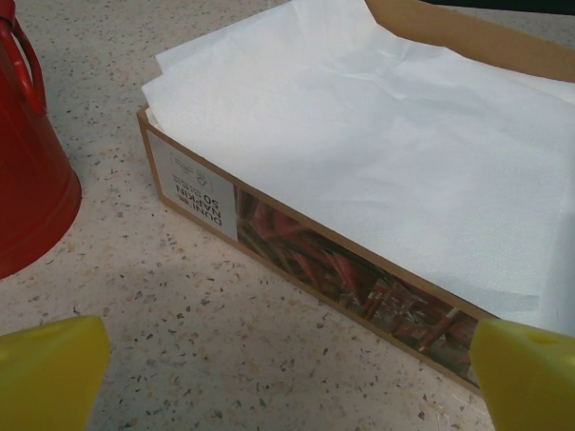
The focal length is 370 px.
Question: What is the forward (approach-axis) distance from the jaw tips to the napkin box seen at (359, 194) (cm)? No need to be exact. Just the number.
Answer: 10

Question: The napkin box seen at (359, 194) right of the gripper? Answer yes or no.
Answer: yes

